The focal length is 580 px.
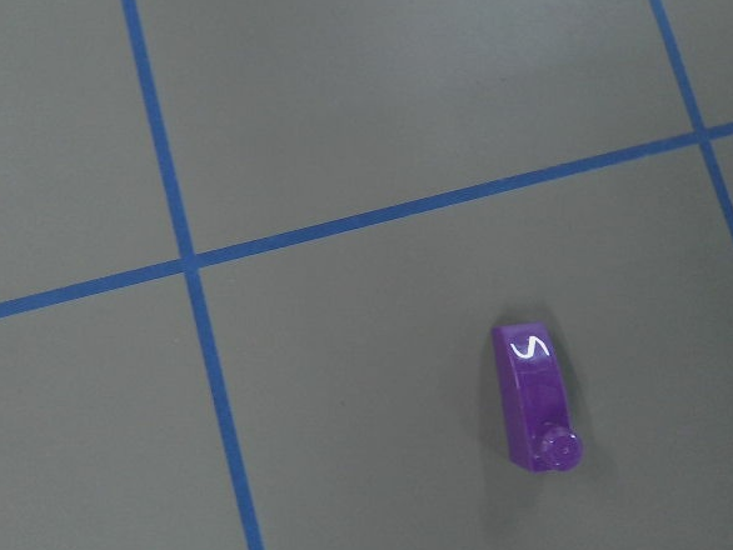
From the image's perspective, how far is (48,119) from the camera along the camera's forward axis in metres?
0.403

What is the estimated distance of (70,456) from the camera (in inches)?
14.82

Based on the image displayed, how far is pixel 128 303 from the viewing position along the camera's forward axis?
0.393 metres

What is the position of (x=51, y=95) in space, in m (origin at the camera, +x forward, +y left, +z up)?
(0.405, 0.222, 0.127)

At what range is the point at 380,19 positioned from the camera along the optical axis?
0.439m

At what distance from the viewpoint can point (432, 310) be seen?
41.4cm

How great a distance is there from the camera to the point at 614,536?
0.407 metres

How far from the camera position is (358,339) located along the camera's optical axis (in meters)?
0.406

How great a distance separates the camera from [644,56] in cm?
45.7

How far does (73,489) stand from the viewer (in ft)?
1.227

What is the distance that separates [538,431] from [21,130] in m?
0.404

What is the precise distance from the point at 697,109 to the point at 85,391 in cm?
49.6

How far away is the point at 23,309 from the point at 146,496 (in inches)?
5.88

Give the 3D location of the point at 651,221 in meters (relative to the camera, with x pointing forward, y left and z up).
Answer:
(0.440, -0.214, 0.040)

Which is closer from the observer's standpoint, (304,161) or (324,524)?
(324,524)

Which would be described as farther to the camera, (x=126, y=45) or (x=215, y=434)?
(x=126, y=45)

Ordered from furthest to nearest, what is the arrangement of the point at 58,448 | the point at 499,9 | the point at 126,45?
the point at 499,9 > the point at 126,45 > the point at 58,448

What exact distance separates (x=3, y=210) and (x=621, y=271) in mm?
439

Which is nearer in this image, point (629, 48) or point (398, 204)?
point (398, 204)

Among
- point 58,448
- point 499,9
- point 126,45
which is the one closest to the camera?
point 58,448

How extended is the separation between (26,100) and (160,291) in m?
0.166

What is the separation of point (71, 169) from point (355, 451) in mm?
276

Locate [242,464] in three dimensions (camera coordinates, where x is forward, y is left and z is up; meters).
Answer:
(0.387, 0.083, -0.126)
